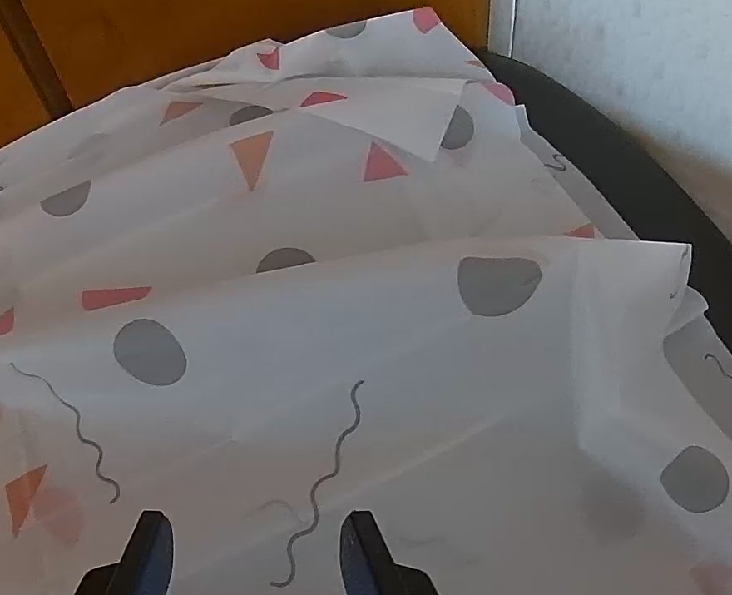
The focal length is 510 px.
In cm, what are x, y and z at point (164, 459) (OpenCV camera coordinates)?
(-8.3, 6.6, 19.2)

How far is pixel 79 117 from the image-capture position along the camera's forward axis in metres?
0.322

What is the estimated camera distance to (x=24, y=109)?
0.303 m

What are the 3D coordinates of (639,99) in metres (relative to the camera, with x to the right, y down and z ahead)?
(0.223, -0.163, 0.346)

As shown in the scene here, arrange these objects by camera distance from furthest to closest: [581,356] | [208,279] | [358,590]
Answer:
[208,279] > [581,356] > [358,590]

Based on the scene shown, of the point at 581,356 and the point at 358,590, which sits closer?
the point at 358,590

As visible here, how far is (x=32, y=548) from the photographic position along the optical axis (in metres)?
0.164

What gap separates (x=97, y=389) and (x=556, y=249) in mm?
197

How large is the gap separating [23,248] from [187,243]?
0.096 m

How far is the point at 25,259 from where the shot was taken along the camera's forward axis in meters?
0.239

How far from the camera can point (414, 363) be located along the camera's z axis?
0.190m

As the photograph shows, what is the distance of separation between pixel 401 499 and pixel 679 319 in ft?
0.592

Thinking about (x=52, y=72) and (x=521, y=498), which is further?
(x=52, y=72)

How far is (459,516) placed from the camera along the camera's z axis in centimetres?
17.9

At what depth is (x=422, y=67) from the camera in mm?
306

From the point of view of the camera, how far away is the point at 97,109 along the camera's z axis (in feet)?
1.066

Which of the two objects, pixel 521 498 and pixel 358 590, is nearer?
pixel 358 590

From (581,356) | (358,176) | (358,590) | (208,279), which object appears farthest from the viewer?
(358,176)

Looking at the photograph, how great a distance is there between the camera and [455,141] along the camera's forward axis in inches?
11.79

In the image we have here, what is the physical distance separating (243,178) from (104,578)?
23.2 centimetres

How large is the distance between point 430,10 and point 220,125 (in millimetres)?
155

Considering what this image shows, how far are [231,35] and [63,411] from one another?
0.302 m

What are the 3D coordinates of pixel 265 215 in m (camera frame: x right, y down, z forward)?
(-0.052, -0.045, 0.270)
